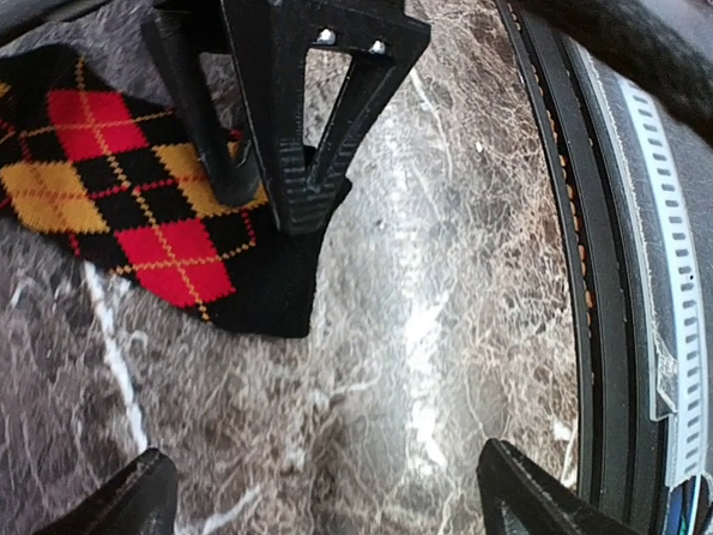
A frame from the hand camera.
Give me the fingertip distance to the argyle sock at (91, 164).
The distance from the fingertips to the argyle sock at (91, 164) is 15.0 cm.

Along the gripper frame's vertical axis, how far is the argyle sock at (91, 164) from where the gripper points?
For the arm to point straight at the argyle sock at (91, 164), its up/down shift in the gripper's frame is 5.8 cm up.

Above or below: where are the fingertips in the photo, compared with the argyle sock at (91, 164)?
In the photo, the fingertips are below the argyle sock at (91, 164).

